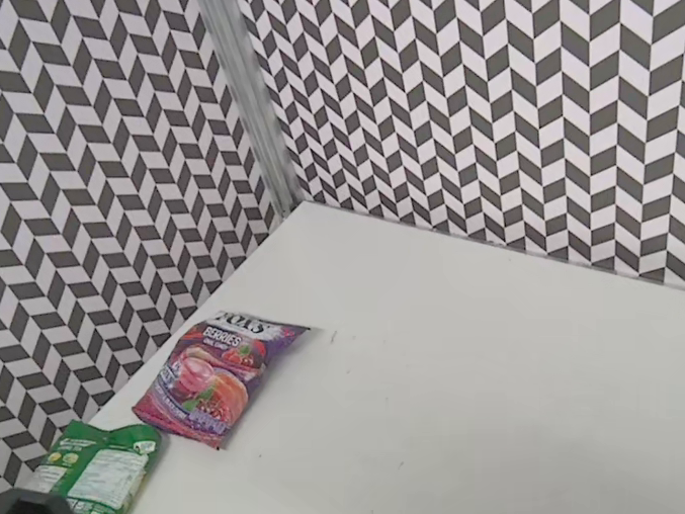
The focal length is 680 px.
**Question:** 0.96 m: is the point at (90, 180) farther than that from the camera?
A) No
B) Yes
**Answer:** A

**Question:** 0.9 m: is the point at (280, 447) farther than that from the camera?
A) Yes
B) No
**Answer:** B

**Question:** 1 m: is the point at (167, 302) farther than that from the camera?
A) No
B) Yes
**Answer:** A

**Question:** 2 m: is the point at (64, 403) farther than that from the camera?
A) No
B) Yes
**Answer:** A

